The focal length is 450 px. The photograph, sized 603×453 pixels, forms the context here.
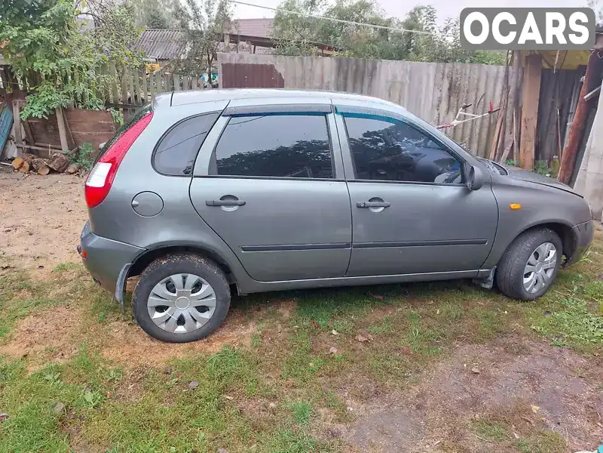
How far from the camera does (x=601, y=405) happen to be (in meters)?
2.77

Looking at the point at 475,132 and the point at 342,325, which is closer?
the point at 342,325

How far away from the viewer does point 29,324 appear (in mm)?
3418

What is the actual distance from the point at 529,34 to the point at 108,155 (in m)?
7.27

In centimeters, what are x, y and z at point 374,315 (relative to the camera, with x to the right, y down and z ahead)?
(59, 73, 367)

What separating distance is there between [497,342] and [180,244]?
7.97 feet

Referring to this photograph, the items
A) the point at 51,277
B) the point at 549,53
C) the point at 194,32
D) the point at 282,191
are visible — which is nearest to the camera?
the point at 282,191

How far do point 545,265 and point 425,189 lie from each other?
56.3 inches

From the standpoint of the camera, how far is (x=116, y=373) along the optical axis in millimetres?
2904

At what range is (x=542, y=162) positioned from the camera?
811 centimetres

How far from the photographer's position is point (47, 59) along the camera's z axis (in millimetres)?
7848

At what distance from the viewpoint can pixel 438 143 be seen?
346 cm

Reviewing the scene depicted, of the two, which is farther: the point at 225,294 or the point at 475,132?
the point at 475,132

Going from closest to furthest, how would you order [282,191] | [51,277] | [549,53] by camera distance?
[282,191] < [51,277] < [549,53]

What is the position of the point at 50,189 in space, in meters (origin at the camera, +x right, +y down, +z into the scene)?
(-4.04, -0.60, 7.27)

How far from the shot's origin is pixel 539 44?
7309 mm

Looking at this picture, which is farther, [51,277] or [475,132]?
[475,132]

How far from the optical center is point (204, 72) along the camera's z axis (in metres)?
15.5

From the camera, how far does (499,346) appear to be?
334cm

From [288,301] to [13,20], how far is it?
7.36 m

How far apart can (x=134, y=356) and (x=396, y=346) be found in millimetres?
1849

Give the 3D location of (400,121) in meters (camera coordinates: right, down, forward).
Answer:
(0.75, -0.79, 3.41)

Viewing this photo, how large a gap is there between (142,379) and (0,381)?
86cm
